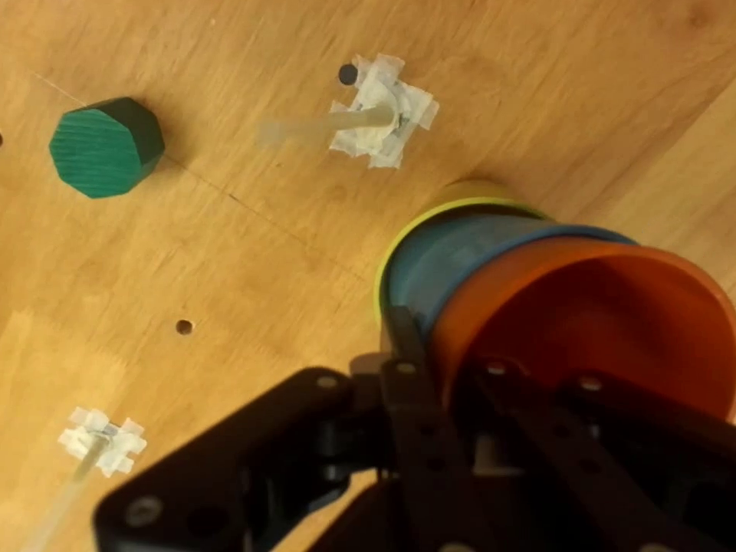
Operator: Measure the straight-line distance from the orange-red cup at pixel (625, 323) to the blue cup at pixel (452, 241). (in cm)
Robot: Roughly 6.1 centimeters.
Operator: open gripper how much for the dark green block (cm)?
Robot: Roughly 4.9 centimeters.
